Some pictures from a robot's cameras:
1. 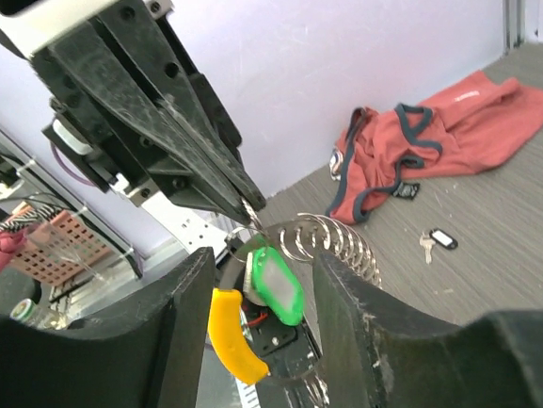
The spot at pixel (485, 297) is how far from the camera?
~48.5 centimetres

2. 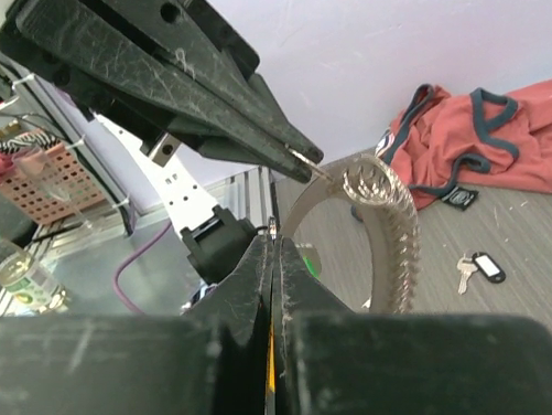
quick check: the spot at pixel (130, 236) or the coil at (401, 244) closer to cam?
the coil at (401, 244)

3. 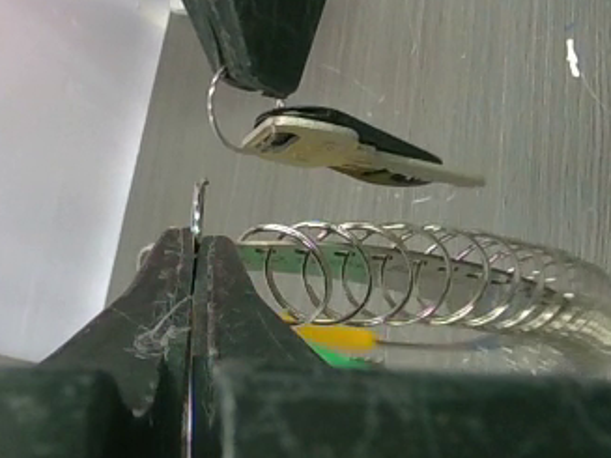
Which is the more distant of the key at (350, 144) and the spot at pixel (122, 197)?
the spot at pixel (122, 197)

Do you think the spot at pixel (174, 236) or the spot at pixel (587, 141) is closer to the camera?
the spot at pixel (174, 236)

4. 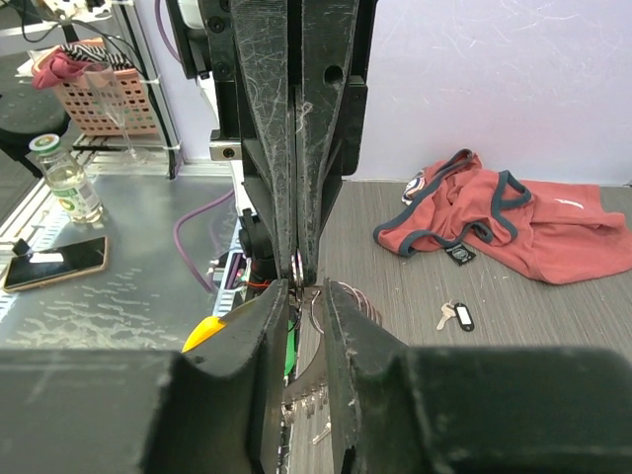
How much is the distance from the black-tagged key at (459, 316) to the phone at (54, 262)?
~68.3 centimetres

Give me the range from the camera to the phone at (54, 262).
~67.1 centimetres

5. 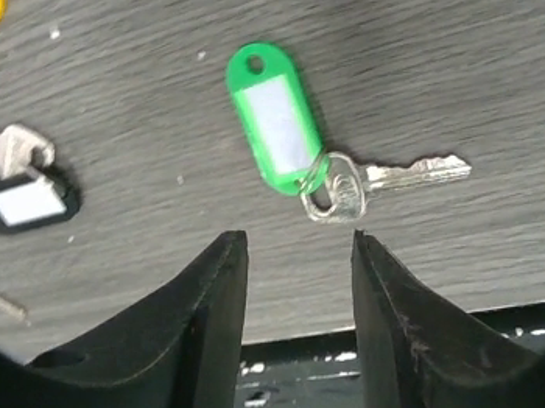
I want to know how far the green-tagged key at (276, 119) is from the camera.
~18.0 centimetres

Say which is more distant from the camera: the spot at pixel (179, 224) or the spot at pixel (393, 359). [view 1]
the spot at pixel (179, 224)

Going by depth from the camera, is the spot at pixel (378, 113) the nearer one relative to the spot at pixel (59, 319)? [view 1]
no

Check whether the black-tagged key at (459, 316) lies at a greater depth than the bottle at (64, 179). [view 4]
no

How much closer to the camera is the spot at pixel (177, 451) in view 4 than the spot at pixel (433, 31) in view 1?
75.5 centimetres

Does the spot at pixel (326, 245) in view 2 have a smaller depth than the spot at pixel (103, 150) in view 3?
yes

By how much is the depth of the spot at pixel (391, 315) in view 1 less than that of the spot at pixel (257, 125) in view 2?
8.9 centimetres

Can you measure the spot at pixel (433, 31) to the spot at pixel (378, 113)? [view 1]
~21.1 centimetres

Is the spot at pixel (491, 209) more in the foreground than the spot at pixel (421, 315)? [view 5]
no

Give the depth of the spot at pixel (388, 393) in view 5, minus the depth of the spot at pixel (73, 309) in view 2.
-67.0 centimetres

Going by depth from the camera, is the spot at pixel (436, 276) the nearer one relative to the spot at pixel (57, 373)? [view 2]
no

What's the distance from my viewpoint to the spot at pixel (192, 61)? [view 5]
~18.5 centimetres

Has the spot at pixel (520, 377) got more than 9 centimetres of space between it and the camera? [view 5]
no

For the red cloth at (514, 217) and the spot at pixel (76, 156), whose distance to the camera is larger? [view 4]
the spot at pixel (76, 156)

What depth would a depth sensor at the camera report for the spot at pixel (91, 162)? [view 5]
~21.3 centimetres

